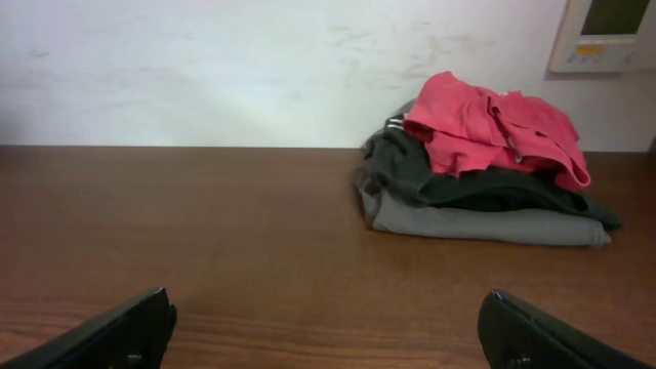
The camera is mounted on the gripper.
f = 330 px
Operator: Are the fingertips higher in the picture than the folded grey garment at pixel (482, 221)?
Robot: No
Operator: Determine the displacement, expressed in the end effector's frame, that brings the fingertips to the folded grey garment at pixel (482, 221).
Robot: Right: 177mm / down: 125mm / forward: 254mm
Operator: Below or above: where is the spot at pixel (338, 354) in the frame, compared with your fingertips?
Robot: Below
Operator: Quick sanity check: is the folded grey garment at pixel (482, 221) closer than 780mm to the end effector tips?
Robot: Yes
